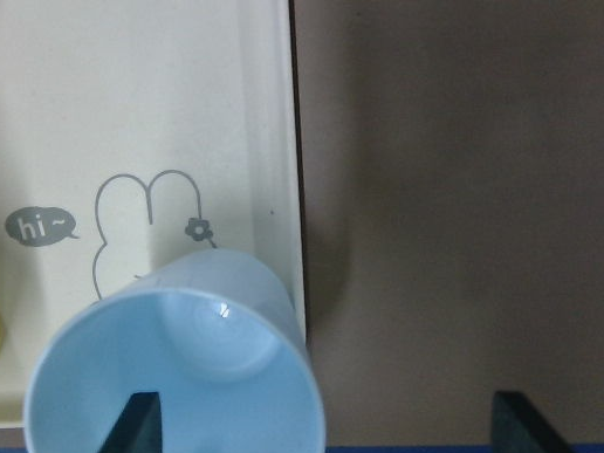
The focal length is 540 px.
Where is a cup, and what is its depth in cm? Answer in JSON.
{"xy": [205, 334], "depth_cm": 22.1}
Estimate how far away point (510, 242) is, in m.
0.215
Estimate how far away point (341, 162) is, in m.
0.211
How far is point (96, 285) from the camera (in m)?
0.221
